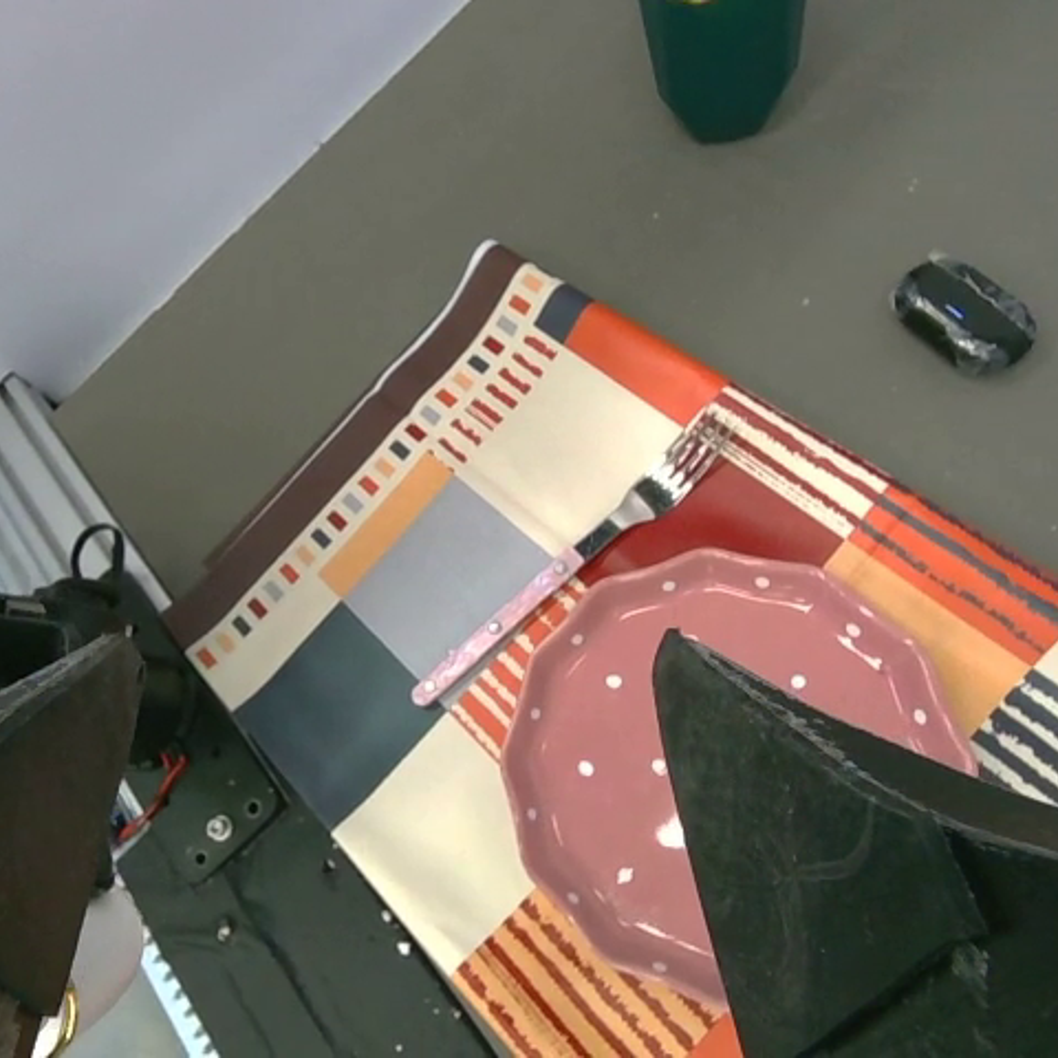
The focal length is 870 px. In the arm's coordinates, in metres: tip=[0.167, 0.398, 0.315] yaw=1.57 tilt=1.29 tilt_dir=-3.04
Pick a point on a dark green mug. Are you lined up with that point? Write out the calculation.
Dark green mug: pixel (724, 56)
Spot straight below the gripper: (613, 810)
Gap right in the picture ~ 0.098 m
Gap up in the picture ~ 0.362 m
Picture right, in the arm's axes = (cos(yaw), sin(yaw)) = (cos(1.57), sin(1.57)) = (0.001, 1.000)
Picture up, in the arm's axes = (-sin(yaw), cos(yaw)) = (-1.000, 0.001)
Move = gap right * picture right + gap up * picture up = 0.098 * (0.001, 1.000) + 0.362 * (-1.000, 0.001) = (-0.362, 0.098) m
Goal = tip + move = (0.167, 0.398) + (-0.362, 0.098) = (-0.195, 0.496) m
Length of the move = sqrt((-0.362)**2 + 0.098**2) = 0.375 m
Lined up (within 0.02 m)? 0.375 >= 0.02, so no
